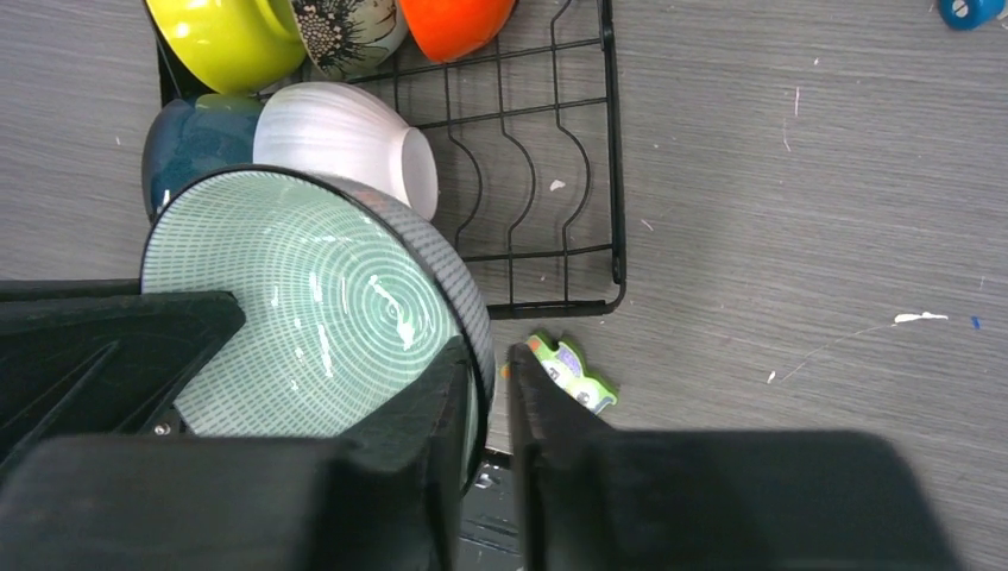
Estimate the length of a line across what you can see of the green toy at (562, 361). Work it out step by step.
Real span ~ 6.5 cm
Edges: (536, 333), (605, 407)
Span in the image = sqrt((605 - 536)**2 + (407 - 333)**2) = 101 px
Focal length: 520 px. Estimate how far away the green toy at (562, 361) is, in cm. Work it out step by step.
Distance = focal length * real span / span in the image = 520 * 6.5 / 101 = 33.5 cm
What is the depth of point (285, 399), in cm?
17.8
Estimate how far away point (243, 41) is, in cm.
29.3
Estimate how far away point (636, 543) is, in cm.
3.1
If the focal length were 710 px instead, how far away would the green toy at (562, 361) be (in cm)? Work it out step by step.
Distance = focal length * real span / span in the image = 710 * 6.5 / 101 = 45.7 cm
